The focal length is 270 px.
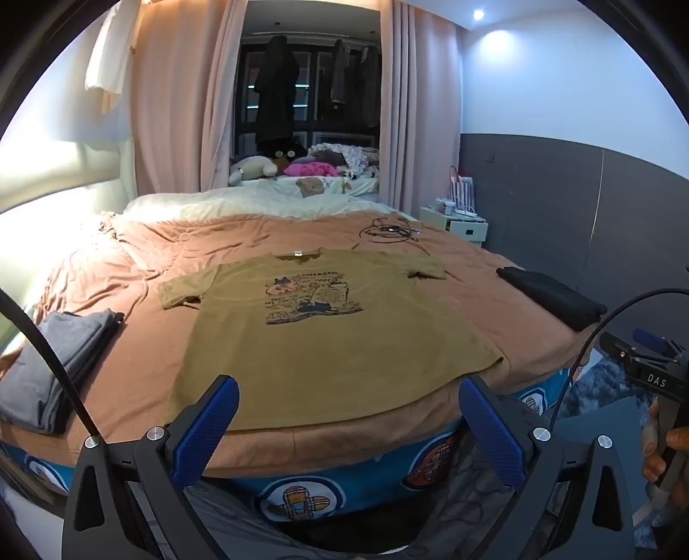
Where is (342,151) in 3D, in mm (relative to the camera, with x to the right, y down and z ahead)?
(-28, -1192, 1953)

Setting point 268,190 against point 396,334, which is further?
point 268,190

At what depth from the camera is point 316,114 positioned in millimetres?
2330

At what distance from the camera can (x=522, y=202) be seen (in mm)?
1503

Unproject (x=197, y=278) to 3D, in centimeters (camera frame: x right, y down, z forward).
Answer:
(-44.2, -5.6, 70.5)

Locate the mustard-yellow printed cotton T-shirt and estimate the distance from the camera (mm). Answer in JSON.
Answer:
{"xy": [310, 345], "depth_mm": 447}

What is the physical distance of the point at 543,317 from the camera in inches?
22.46

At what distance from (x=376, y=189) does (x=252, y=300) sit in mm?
1738

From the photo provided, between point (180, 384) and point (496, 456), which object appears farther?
point (180, 384)

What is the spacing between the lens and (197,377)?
0.352 meters

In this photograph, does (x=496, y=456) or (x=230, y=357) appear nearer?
(x=496, y=456)

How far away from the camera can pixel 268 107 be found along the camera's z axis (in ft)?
5.618

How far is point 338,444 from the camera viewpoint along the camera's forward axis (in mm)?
305

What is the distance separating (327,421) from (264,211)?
1161mm

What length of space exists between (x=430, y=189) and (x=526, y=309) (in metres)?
1.687

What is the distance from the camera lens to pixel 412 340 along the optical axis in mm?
458

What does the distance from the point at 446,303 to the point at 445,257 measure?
350 millimetres

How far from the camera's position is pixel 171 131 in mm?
1304
